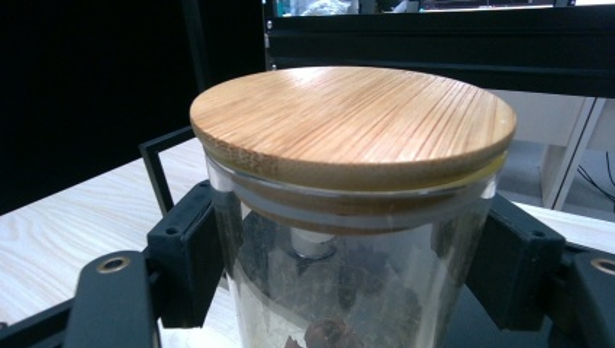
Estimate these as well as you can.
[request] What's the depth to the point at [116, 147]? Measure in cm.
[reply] 117.9 centimeters.
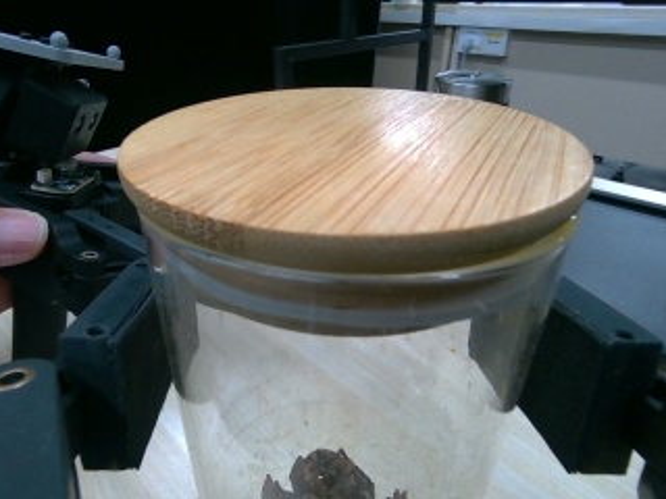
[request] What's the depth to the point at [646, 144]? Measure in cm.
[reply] 145.4 centimeters.
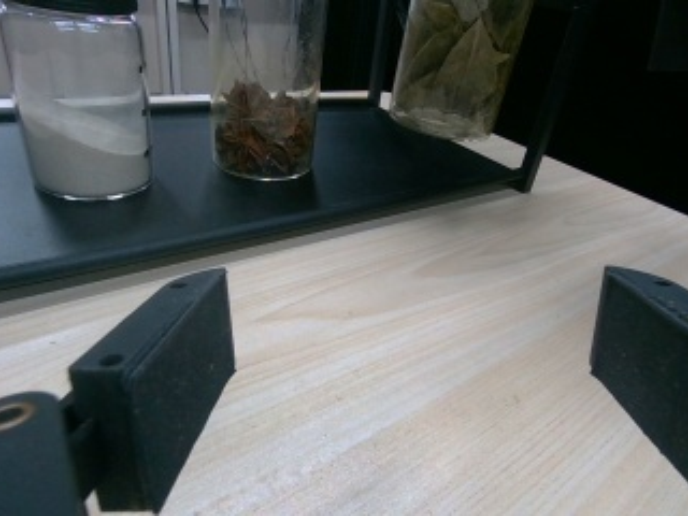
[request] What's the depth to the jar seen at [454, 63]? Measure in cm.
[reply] 25.1 centimeters.
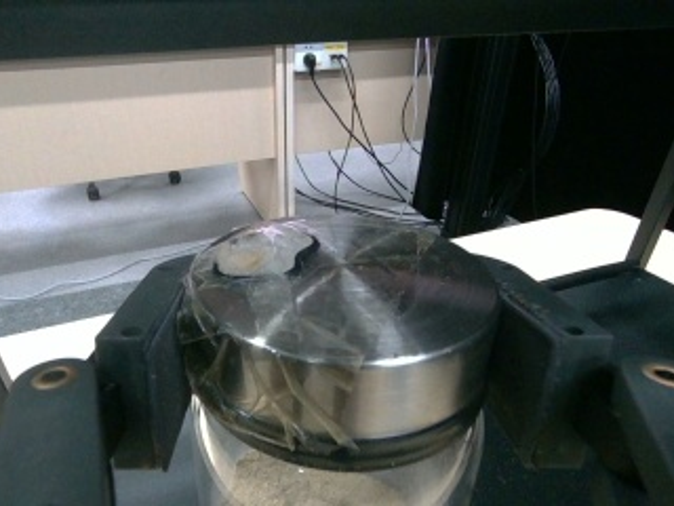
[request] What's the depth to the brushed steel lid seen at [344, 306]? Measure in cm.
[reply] 7.7 centimeters.
